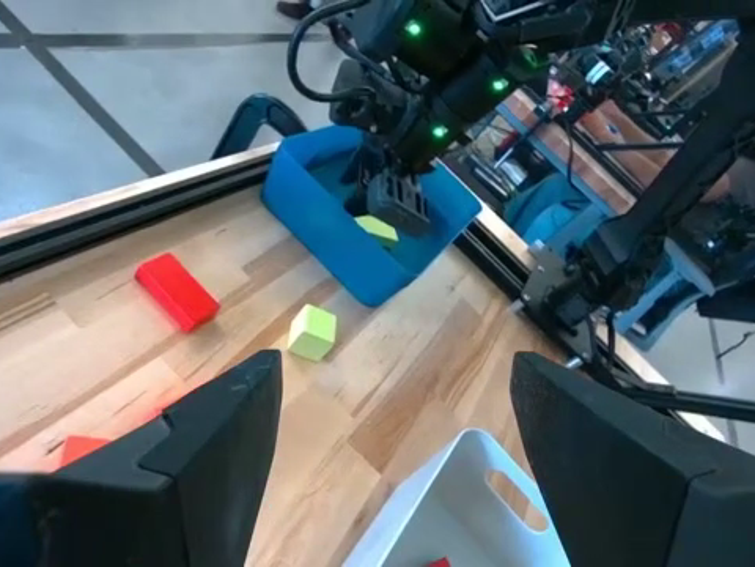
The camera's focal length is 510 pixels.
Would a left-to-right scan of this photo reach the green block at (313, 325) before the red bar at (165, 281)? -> No
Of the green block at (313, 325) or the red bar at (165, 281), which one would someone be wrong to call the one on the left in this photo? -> The green block
